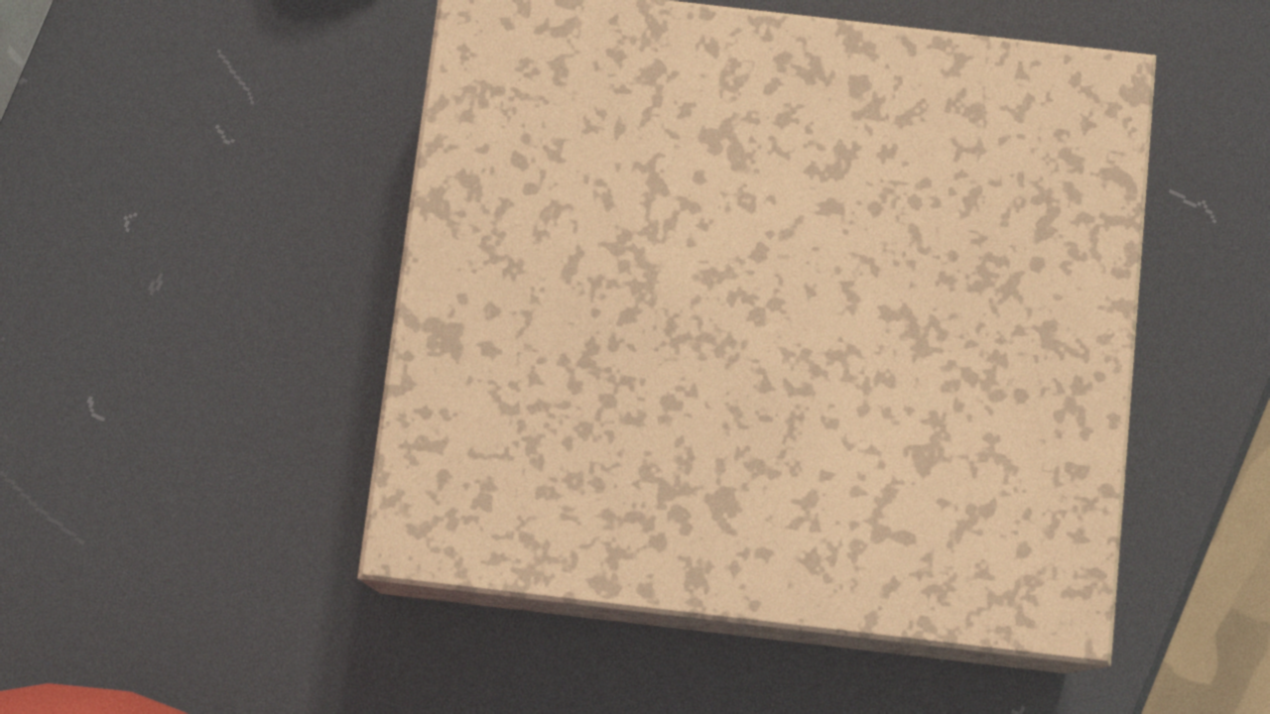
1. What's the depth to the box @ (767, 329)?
About 35.5 centimeters.
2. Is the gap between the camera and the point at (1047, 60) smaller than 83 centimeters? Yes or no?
Yes.
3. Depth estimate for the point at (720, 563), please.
About 34.7 centimeters.
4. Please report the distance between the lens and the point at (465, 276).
About 35.6 centimeters.
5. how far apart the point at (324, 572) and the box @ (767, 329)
About 9.3 centimeters.
